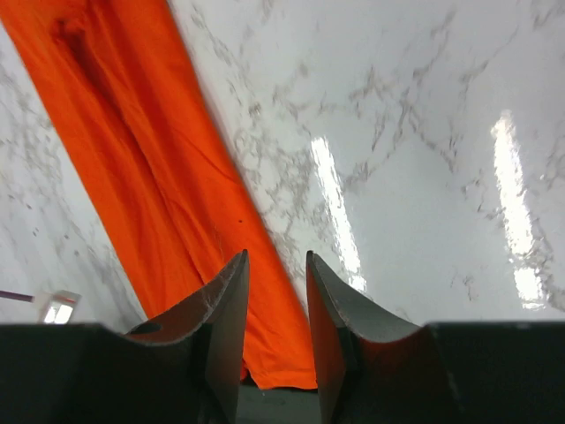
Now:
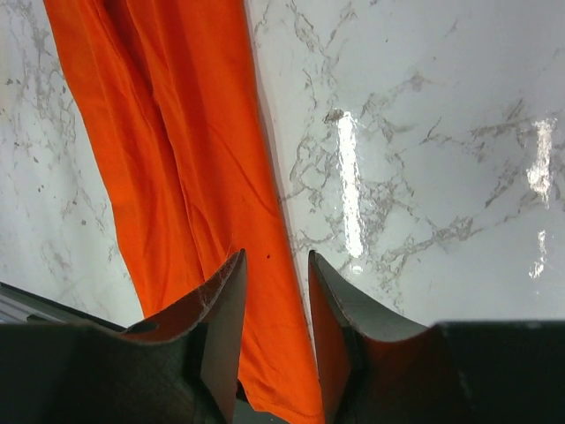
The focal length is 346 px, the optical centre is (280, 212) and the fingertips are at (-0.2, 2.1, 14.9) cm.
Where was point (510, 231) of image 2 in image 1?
[393, 164]
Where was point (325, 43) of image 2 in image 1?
[237, 57]
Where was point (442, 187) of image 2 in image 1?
[340, 143]
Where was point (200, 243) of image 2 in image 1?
[185, 233]
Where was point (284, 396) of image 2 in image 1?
[286, 358]
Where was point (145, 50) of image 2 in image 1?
[110, 81]
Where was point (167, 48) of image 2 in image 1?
[126, 74]
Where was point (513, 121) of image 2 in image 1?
[371, 82]
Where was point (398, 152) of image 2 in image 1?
[304, 125]
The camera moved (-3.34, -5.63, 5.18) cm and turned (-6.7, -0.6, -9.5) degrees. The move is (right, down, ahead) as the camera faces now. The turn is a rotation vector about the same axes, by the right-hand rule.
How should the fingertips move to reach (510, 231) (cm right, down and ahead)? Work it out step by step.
Same point in image 1: (393, 164)
Lens distortion: small
Corrected for the turn = (393, 164) rotated by (6.7, 0.6, 9.5) degrees = (409, 142)
Parallax in x = 409 - 510 = -101 px
Pixels from centre = 409 - 280 = 129 px
Depth = (focal length * move right - pixels from centre * move ahead) / parallax = (346 * (-3.34) - 129 * 5.18) / (-101) = (-1155.64 - 668.22) / (-101) = -1823.86 / (-101) = 18.1 cm
Right of the camera ≈ 12.2 cm
Down from the camera ≈ 1.0 cm
From the fingertips = (right, down, depth) - fingertips = (12.2, 1.0, 18.1) - (-0.2, 2.1, 14.9) = (12.4, -1.1, 3.2) cm
Between the fingers? no
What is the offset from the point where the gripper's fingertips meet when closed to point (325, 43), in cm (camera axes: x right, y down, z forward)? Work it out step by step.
Same point in image 1: (237, 57)
Lens distortion: small
Corrected for the turn = (237, 57) rotated by (6.7, 0.6, 9.5) degrees = (269, 1)
Parallax in x = 269 - 325 = -56 px
Pixels from centre = 269 - 280 = -11 px
Depth = (focal length * move right - pixels from centre * move ahead) / parallax = (346 * (-3.34) - (-11) * 5.18) / (-56) = (-1155.64 - (-56.98)) / (-56) = -1098.66 / (-56) = 19.6 cm
Right of the camera = (x - centre x) * depth / focal length = (325 - 280) * 19.6 / 346 = 2.5 cm
Down from the camera = (y - centre y) * depth / focal length = (43 - 212) * 19.6 / 346 = -9.6 cm
From the fingertips = (right, down, depth) - fingertips = (2.5, -9.6, 19.6) - (-0.2, 2.1, 14.9) = (2.7, -11.7, 4.7) cm
Between the fingers? no
